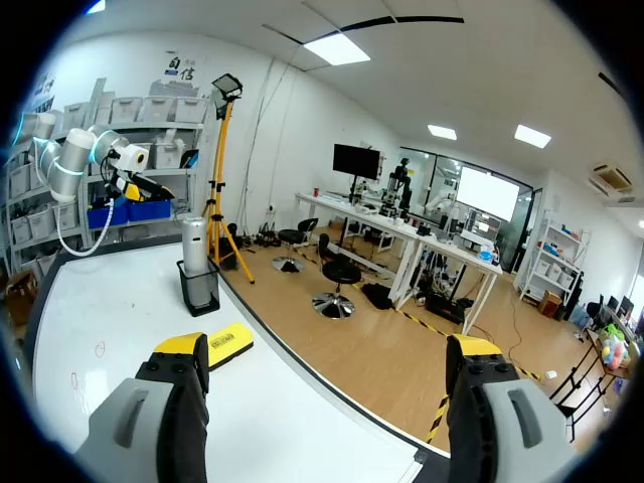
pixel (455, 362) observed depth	7 cm
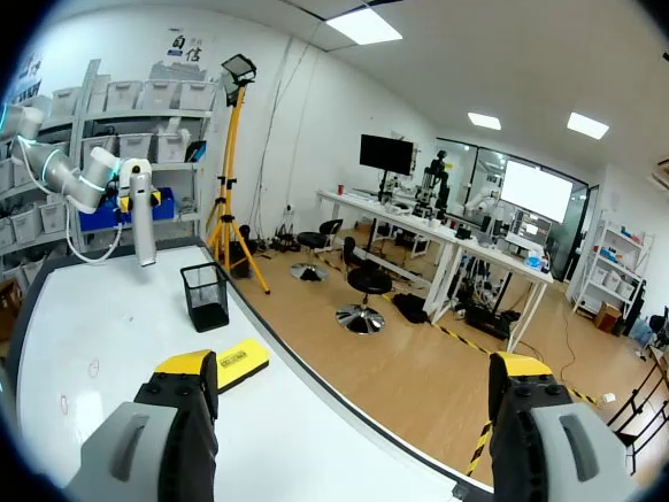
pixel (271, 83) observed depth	222 cm
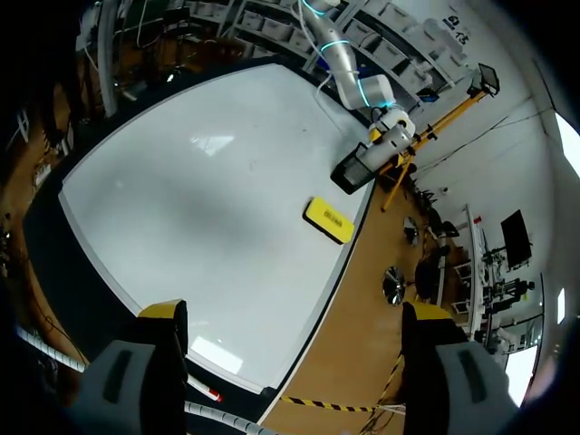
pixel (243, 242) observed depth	31 cm
